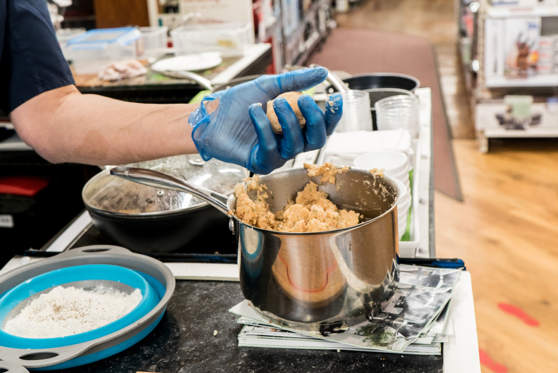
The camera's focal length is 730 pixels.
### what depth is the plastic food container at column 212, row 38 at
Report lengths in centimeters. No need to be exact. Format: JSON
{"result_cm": 227}

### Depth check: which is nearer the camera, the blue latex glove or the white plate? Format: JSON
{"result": "blue latex glove"}

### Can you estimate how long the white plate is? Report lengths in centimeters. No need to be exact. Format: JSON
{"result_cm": 21}

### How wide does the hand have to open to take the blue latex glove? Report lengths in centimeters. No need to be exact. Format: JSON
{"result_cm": 11}

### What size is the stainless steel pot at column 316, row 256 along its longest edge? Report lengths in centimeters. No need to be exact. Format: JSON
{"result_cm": 34}

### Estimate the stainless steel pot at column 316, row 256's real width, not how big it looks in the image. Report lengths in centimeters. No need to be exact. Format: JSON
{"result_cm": 17}

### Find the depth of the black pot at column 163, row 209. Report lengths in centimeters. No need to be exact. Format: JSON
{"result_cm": 101}

